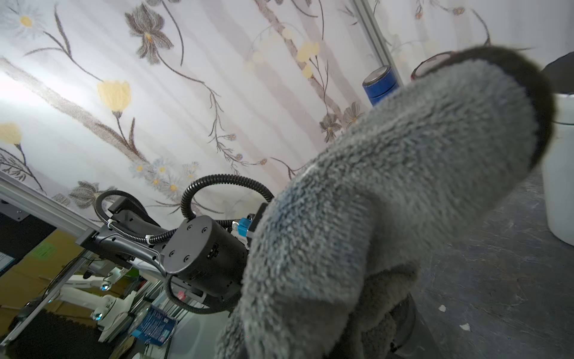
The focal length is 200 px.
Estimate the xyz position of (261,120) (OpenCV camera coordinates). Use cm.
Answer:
(-9.8, -16.6, 66.4)

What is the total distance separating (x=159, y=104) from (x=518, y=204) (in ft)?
2.627

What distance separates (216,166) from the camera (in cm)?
65.6

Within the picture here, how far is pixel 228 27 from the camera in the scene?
57.0 centimetres

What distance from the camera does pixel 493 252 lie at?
0.988ft

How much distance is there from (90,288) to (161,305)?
0.425 meters

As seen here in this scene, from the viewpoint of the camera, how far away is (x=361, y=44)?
2.299 feet

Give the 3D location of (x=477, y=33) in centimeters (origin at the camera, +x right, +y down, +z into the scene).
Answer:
(45.8, -32.3, 49.3)

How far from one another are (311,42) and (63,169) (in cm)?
77.5

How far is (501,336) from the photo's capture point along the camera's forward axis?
24.8 centimetres

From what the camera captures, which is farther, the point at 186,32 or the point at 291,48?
the point at 291,48

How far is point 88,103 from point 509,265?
899mm

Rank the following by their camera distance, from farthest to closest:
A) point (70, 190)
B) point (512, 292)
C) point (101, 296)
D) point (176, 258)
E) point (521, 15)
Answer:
1. point (101, 296)
2. point (70, 190)
3. point (521, 15)
4. point (512, 292)
5. point (176, 258)

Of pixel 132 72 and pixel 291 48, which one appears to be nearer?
pixel 132 72

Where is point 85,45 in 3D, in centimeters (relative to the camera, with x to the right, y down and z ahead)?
(-49.5, -28.7, 48.2)

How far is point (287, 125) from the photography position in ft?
2.286

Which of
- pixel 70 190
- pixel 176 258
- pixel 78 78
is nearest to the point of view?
pixel 176 258

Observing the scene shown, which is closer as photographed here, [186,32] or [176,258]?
[176,258]

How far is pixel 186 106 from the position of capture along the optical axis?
0.585 metres

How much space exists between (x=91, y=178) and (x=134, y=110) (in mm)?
214

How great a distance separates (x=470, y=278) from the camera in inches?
11.78

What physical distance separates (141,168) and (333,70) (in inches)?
26.52

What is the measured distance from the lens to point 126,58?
51.4 centimetres
